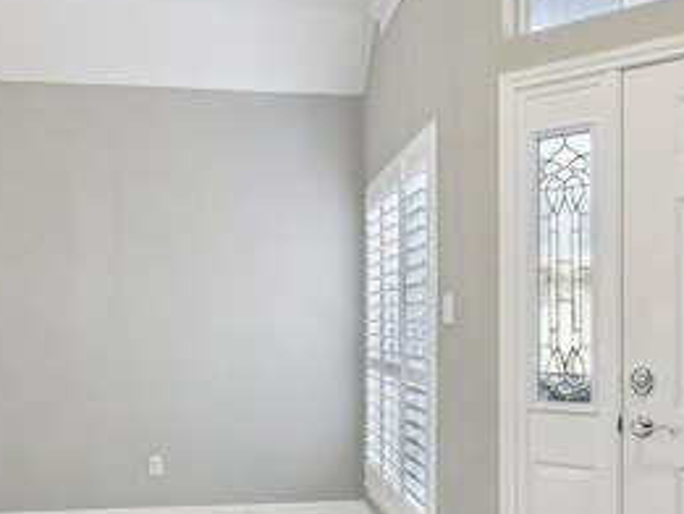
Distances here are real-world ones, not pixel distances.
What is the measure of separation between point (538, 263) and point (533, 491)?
0.80 meters

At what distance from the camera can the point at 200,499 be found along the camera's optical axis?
4.41 m

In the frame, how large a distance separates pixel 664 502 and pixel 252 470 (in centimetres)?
291

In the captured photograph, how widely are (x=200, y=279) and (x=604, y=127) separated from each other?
2.91 meters

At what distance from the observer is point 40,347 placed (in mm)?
4391

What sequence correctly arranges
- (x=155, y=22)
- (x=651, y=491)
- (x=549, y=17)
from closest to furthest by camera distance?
1. (x=651, y=491)
2. (x=549, y=17)
3. (x=155, y=22)

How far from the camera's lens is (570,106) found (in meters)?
2.43

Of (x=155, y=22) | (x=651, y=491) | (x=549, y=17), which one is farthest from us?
(x=155, y=22)

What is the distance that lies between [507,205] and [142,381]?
9.48ft

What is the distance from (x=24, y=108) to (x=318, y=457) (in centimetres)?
291

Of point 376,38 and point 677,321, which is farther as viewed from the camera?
point 376,38

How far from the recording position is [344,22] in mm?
4436

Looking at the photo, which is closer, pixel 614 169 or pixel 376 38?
pixel 614 169

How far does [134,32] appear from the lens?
436 centimetres

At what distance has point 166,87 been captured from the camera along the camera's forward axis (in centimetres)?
463

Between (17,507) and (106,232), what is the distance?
1830 millimetres

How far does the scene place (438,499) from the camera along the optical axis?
9.30 feet

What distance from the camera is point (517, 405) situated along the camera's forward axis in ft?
7.96

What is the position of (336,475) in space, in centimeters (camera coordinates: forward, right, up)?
(454, -4, -147)

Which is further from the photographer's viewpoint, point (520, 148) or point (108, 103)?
point (108, 103)

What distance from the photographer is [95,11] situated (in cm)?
424

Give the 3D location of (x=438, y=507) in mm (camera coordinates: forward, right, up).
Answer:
(2829, 404, -1054)

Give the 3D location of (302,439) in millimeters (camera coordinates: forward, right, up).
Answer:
(4543, -264, -1225)
